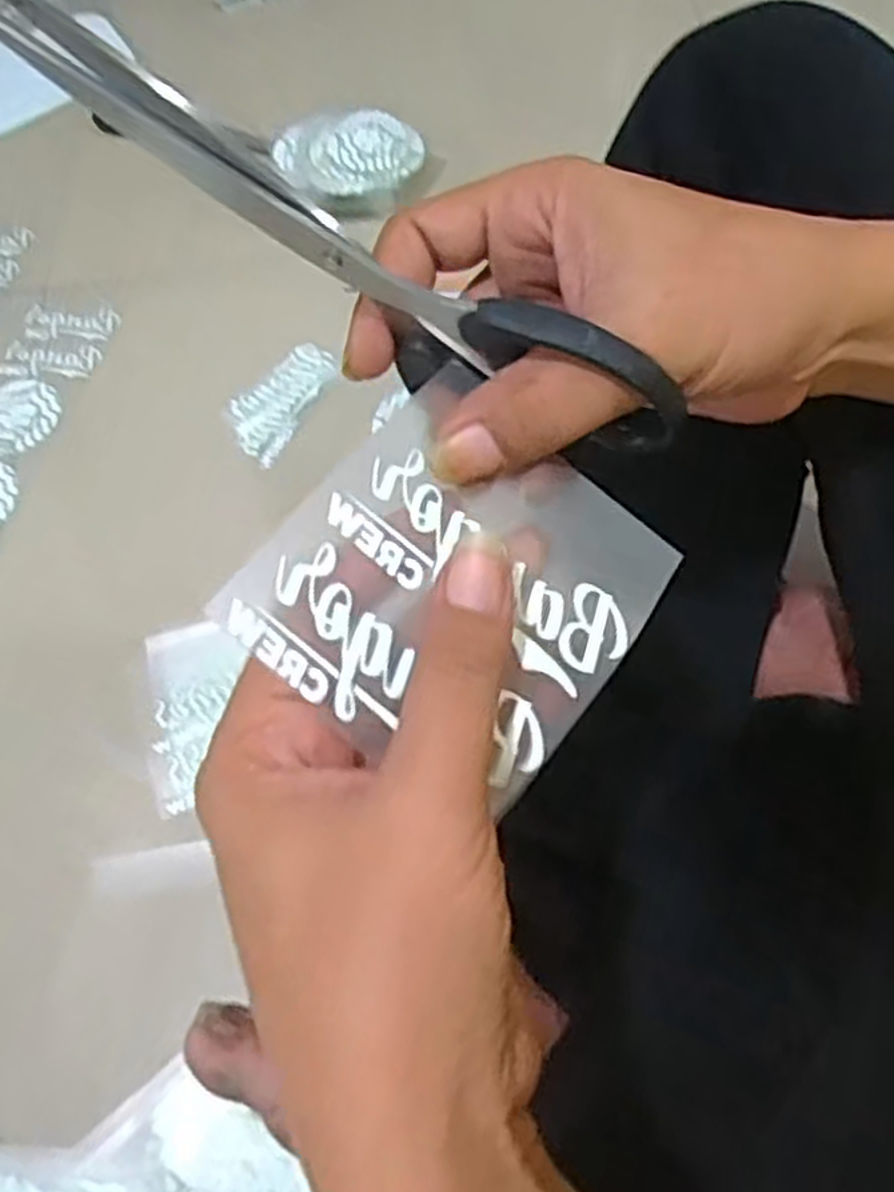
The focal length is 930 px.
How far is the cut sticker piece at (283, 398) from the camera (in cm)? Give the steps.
Edges: (319, 347), (242, 451)
True span ≈ 9.6 cm
Span in the image = √((319 − 242)² + (451 − 347)²) = 129 px
Distance = focal length × true span ÷ span in the image = 930 × 9.6 ÷ 129 = 69.2 cm
